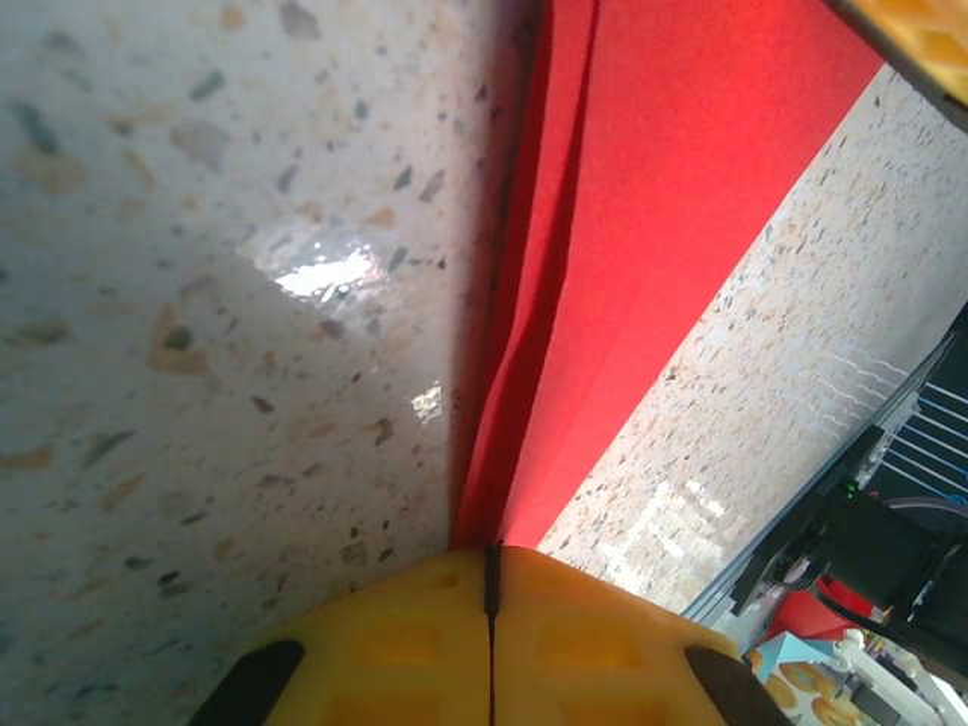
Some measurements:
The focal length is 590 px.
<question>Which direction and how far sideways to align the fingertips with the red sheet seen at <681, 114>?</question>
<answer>right: 2.3 cm</answer>
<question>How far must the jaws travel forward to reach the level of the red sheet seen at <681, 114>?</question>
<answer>about 1.0 cm</answer>
